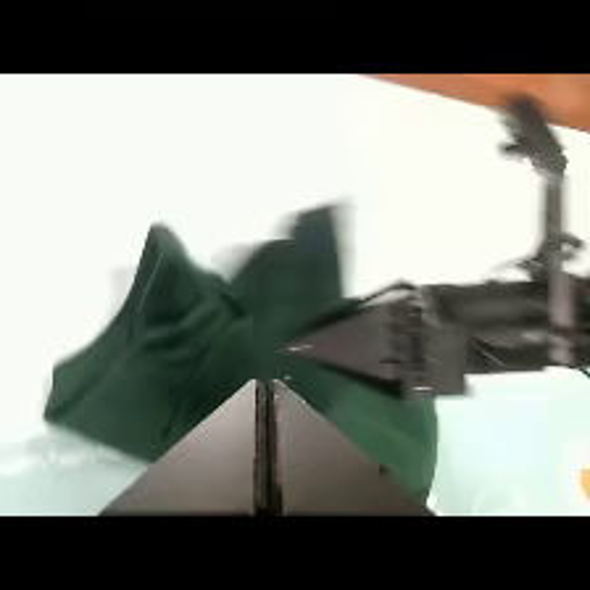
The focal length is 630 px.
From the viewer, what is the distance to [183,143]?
1.832ft

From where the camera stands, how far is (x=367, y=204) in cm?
66.4

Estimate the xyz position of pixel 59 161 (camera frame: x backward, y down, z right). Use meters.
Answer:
(-0.493, -0.112, -0.168)

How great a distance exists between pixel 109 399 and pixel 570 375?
0.581m

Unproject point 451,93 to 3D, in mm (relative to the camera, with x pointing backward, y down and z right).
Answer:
(-790, -265, 221)

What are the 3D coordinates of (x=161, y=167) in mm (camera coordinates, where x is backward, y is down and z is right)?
(-543, -119, -97)

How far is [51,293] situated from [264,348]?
0.181 meters

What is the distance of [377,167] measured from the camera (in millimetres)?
687

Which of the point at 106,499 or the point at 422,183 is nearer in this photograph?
the point at 106,499

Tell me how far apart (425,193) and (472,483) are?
319 mm

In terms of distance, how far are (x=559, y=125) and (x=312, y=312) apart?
1.883 ft

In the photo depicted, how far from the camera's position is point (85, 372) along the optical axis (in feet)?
1.513

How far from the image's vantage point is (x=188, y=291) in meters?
0.518

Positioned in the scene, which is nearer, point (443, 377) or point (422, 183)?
point (443, 377)

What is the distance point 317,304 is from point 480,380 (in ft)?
0.751

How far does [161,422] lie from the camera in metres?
0.483

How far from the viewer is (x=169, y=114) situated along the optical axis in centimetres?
55.9

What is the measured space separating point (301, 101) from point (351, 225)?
138 millimetres

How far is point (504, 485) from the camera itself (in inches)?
26.32

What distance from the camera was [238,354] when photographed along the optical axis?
1.744 ft

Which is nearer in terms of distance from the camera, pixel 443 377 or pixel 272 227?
pixel 443 377
